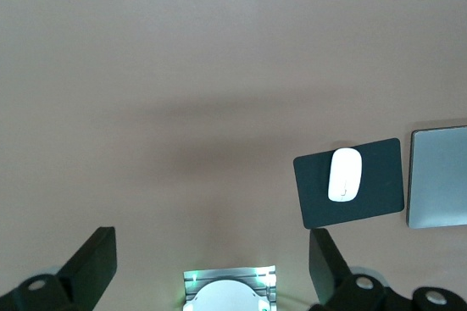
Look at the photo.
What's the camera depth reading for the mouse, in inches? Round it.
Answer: 24 inches
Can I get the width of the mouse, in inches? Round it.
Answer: 2 inches
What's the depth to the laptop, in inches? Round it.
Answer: 25 inches
